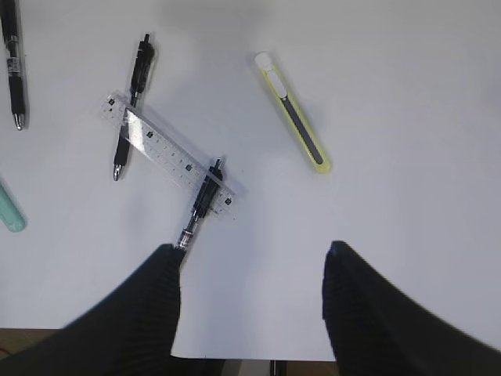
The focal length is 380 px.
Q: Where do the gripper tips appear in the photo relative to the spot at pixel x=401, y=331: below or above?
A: In the photo, the gripper tips are above the spot at pixel x=401, y=331.
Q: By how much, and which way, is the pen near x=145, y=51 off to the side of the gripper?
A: Centering the tool tip on the pen near x=145, y=51 calls for a sideways translation of 0.094m left.
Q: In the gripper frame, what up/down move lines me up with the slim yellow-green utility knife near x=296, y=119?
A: The TCP, moving up or down in gripper coordinates to center on the slim yellow-green utility knife near x=296, y=119, needs to go 0.030m down.
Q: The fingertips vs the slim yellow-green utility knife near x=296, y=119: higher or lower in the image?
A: The fingertips are lower in the image.
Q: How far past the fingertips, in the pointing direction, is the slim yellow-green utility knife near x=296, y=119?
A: Ignoring sideways offset, the slim yellow-green utility knife near x=296, y=119 is ahead of the fingertips along the gripper's pointing direction by 0.248m.
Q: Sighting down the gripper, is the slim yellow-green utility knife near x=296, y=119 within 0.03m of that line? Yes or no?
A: no
